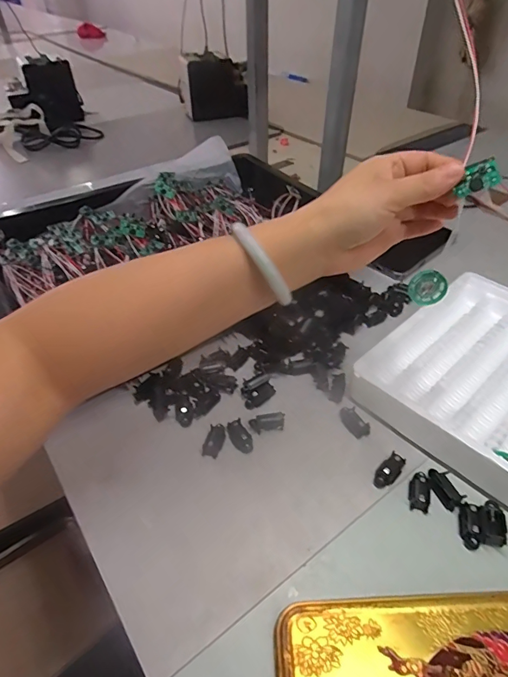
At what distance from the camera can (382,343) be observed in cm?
46.4

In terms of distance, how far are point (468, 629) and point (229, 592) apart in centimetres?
16.7

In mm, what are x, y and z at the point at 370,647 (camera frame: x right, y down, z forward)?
(77, 205, 282)

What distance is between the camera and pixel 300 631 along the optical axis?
29.0 centimetres

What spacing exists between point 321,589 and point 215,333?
0.693 feet

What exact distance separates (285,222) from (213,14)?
145.8cm

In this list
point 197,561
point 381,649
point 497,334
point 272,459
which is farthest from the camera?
point 497,334

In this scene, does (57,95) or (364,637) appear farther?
(57,95)

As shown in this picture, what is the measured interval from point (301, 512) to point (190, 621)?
0.119 m

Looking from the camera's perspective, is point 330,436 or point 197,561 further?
point 330,436

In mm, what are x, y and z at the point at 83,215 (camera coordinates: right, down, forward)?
(-244, -176, 607)

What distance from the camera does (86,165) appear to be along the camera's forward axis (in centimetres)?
114.5

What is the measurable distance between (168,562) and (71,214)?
47.9cm

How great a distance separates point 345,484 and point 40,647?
73.2 centimetres

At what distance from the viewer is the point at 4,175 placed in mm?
1090

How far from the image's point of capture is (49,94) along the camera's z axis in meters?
1.200

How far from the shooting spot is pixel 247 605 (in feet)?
1.028

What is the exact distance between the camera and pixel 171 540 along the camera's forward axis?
35.3cm

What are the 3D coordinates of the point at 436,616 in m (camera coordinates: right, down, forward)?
(0.126, 0.193, 0.295)

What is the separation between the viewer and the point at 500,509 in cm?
35.1

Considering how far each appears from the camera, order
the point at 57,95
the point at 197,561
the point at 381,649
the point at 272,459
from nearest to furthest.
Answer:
the point at 381,649 → the point at 197,561 → the point at 272,459 → the point at 57,95

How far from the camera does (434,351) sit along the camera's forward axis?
465 millimetres

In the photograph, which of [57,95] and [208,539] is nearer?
[208,539]
